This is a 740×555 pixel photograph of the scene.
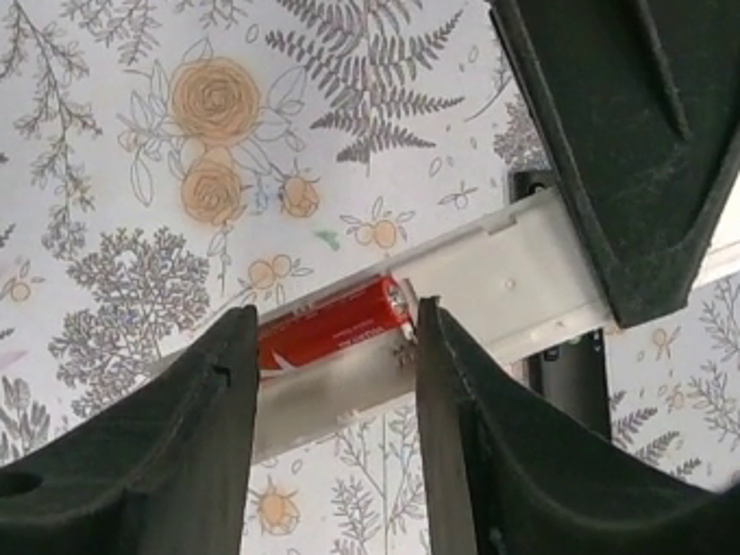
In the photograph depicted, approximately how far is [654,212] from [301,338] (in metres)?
0.073

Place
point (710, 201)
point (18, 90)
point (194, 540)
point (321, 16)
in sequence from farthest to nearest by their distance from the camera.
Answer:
point (321, 16)
point (18, 90)
point (710, 201)
point (194, 540)

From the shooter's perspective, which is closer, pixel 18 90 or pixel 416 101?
pixel 18 90

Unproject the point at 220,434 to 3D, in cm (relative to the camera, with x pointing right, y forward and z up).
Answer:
(-1.8, 10.3, -1.9)

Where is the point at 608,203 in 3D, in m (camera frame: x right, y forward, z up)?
(0.044, 0.158, 0.014)

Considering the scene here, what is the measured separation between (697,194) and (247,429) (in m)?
0.090

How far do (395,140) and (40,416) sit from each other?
198mm

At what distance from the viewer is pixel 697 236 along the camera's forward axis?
156mm

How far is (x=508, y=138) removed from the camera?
41.8 centimetres

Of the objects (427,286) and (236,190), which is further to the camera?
(236,190)

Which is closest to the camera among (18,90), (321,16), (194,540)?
(194,540)

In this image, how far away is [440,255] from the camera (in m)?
0.173

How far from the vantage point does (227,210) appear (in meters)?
0.377

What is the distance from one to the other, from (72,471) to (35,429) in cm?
30.0

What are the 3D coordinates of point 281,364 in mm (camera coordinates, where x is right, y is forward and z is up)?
(-18, 180, -18)

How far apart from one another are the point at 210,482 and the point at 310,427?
87mm

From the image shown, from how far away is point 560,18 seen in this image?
0.511ft

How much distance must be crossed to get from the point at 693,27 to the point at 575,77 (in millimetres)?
22

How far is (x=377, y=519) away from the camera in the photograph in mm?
398

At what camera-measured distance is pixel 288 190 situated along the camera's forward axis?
38.5 centimetres

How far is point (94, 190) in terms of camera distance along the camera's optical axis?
1.181ft

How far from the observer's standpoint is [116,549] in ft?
0.192

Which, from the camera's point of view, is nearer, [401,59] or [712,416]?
[401,59]
